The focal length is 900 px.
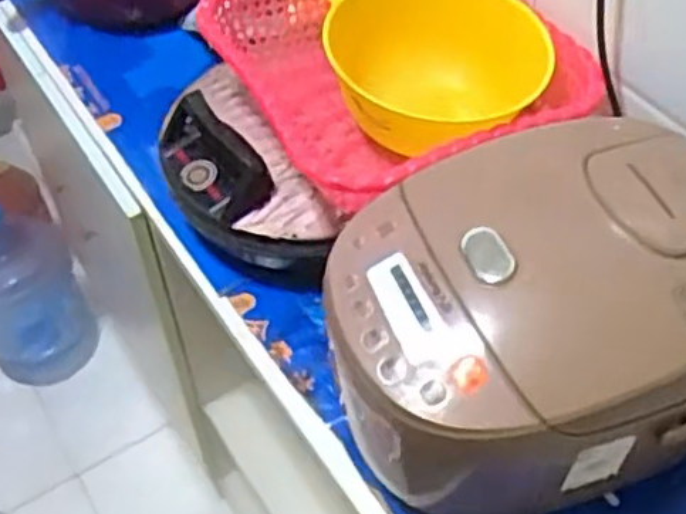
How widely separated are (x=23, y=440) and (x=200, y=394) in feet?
1.733

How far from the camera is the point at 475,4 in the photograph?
0.887 m

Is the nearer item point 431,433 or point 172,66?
point 431,433

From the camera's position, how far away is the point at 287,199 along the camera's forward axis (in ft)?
2.846

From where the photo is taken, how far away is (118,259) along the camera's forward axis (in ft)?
5.790

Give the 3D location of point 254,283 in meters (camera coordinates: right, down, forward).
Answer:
(-0.090, 0.027, 0.917)

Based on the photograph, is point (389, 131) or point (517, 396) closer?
point (517, 396)

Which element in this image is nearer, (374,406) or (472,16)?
(374,406)

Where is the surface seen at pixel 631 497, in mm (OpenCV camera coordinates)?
(256, 214, 803)

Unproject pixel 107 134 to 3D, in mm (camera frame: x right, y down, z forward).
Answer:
(-291, -152, 1101)

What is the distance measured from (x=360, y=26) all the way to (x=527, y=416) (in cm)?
50.4

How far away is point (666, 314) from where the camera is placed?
0.631 meters

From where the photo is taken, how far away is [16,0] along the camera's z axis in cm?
121.0

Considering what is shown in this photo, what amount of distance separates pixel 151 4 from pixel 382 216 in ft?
2.023

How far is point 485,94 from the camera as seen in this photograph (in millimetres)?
939

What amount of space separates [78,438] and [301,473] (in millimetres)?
569

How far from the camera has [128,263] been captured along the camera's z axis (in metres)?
1.768

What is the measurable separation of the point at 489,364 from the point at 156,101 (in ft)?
2.236

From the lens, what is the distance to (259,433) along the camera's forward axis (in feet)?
4.164

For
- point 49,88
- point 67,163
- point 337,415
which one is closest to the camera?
point 337,415

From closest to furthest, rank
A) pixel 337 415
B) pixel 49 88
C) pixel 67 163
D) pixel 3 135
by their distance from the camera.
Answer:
pixel 337 415, pixel 49 88, pixel 67 163, pixel 3 135

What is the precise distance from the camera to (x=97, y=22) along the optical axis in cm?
120.4

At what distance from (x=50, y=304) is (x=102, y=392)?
0.631 feet
